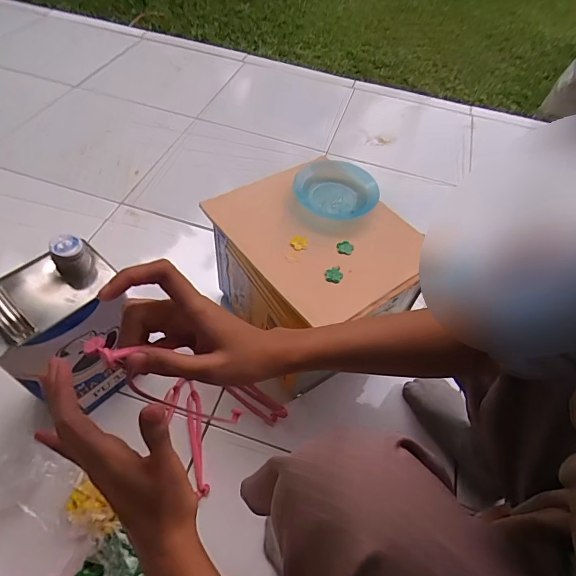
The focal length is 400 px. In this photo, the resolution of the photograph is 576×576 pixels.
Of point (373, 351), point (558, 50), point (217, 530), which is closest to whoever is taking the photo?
point (373, 351)

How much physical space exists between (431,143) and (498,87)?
1.01 meters

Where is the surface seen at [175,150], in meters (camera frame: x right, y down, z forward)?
(-0.315, -0.383, 1.109)

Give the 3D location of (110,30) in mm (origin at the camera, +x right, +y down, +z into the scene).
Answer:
(-593, -859, 1323)

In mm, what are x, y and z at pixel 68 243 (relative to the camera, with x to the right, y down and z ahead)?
(-273, -55, 492)

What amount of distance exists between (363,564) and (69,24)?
174.8 centimetres

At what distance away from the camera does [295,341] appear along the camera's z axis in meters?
0.32

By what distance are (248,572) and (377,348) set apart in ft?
1.34

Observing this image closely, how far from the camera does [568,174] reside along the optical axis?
51.92 inches

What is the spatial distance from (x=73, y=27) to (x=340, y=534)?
1.74 meters

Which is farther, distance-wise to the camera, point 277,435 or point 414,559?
point 277,435

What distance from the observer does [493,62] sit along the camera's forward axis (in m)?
1.88

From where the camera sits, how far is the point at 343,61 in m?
1.82

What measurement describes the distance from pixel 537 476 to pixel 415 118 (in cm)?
107.1

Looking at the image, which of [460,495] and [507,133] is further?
[507,133]

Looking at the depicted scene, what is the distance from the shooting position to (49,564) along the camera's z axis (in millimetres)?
516

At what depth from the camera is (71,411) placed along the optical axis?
26.4 centimetres

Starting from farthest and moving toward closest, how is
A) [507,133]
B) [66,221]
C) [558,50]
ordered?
1. [558,50]
2. [507,133]
3. [66,221]

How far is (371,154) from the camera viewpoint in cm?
107.3

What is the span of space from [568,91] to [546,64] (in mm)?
859

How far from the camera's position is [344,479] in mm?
241

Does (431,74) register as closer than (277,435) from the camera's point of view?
No

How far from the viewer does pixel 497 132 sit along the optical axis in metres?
1.21
